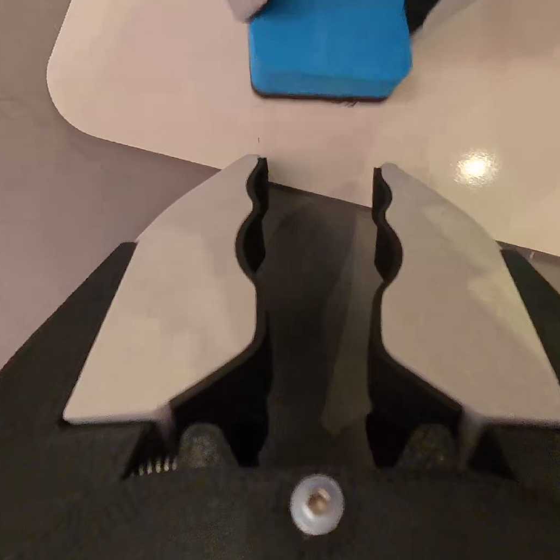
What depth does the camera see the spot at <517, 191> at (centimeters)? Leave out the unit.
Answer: 15.3
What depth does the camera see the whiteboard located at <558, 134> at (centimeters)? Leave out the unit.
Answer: 15.5
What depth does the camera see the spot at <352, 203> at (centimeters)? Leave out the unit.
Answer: 14.6
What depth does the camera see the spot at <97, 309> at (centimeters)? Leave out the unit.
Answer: 8.3
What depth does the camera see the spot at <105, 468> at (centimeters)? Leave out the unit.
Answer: 6.3
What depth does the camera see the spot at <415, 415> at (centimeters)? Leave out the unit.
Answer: 7.3
